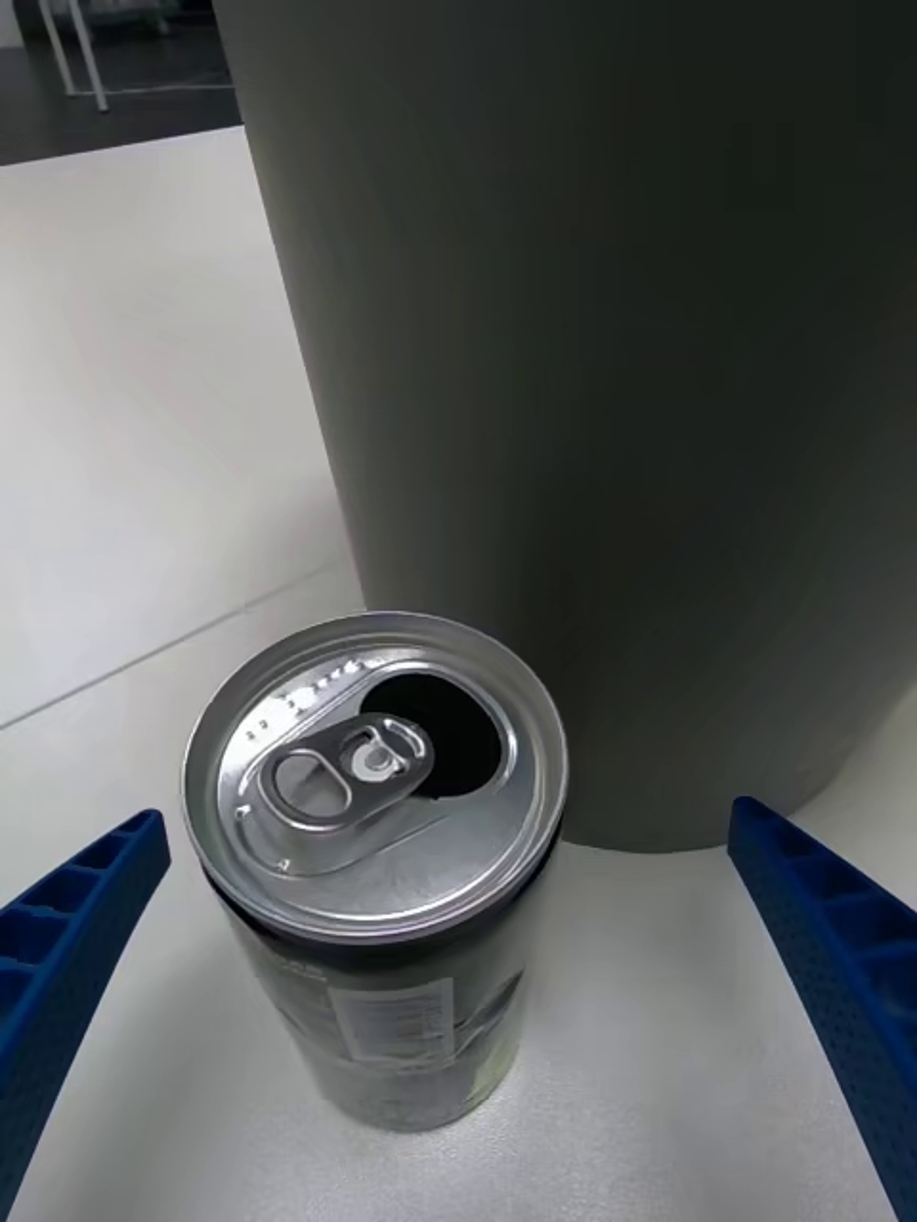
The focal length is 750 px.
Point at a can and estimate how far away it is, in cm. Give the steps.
Position in the image: (383, 833)
Edge pixels: (189, 830), (538, 897)
Size in the image = √((538 - 189)² + (897 - 830)²) = 355 px
True size ≈ 4.5 cm
Depth = focal length × true size / size in the image = 750 × 4.5 / 355 = 9.5 cm
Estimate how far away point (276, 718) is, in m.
0.107
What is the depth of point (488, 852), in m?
0.094
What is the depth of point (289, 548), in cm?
29.1
